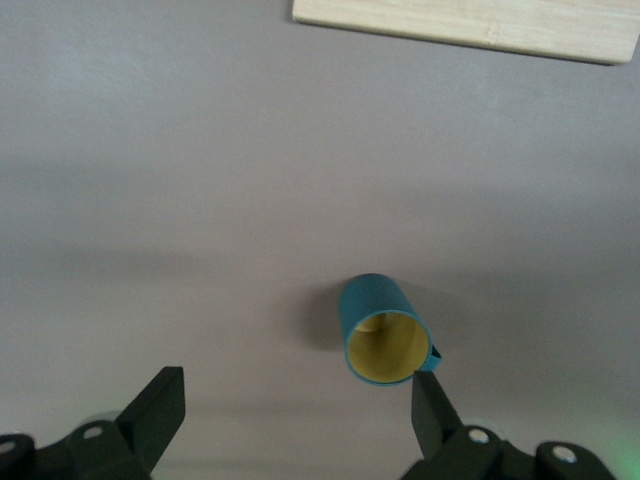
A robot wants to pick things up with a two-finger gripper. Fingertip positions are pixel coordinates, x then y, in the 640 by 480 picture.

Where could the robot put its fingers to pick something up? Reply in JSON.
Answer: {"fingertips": [[340, 351], [412, 298]]}

